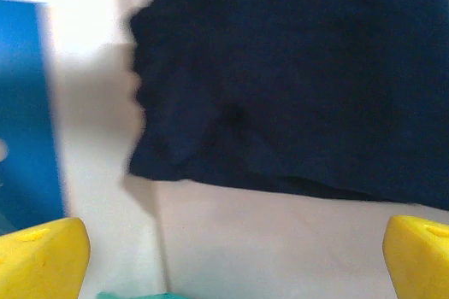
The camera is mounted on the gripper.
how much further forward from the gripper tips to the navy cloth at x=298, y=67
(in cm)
20.3
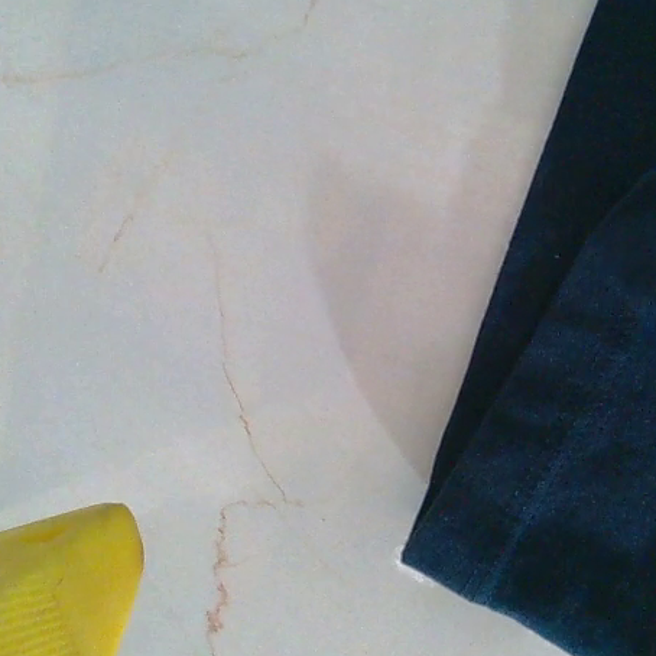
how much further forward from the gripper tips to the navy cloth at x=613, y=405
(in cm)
5.1
